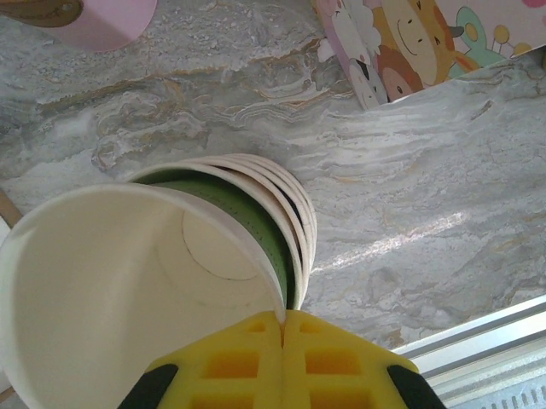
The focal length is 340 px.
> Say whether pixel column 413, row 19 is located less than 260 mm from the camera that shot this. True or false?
True.
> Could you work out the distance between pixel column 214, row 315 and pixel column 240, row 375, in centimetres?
8.8 cm.
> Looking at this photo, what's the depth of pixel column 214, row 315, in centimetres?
15.6 cm.
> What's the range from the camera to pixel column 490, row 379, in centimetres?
34.7 cm.
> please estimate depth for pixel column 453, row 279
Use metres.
0.327 m.
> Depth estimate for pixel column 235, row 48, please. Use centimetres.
28.1 cm.
